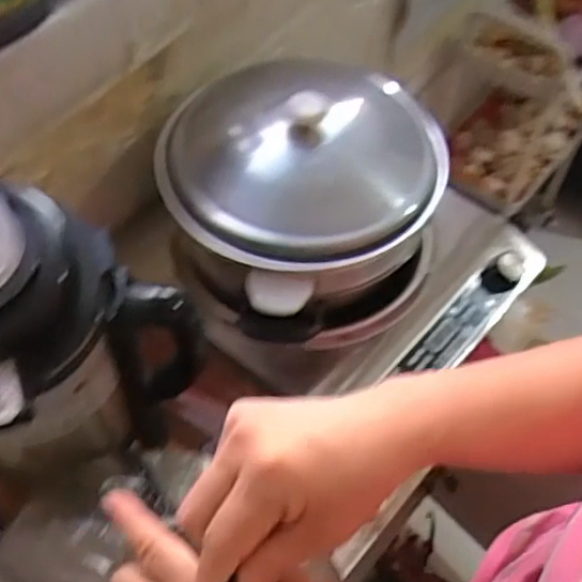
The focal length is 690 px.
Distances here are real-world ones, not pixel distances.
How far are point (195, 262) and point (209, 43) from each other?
0.264 meters

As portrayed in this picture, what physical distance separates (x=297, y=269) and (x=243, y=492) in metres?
0.348

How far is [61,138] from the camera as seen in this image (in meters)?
0.667

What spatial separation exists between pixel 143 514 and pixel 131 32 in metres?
0.470

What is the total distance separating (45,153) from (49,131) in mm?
21

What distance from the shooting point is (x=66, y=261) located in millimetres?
437

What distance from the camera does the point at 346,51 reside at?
3.184 ft

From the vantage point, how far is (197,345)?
0.526 meters

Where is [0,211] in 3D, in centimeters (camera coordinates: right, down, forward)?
(-17.1, -4.5, 40.8)

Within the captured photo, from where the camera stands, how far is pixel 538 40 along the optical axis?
1191 mm

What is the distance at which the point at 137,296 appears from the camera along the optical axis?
46.0 cm

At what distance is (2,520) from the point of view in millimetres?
591

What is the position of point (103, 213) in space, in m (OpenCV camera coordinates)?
(-0.199, -0.078, 0.734)

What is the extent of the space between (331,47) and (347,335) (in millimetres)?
429

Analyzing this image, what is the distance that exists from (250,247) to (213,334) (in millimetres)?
133

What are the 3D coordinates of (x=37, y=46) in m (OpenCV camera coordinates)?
(-0.213, -0.201, 0.600)

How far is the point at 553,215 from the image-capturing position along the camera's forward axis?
66.65 inches

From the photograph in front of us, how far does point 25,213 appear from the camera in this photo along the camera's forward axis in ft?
1.391

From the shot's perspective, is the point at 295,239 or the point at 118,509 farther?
the point at 295,239
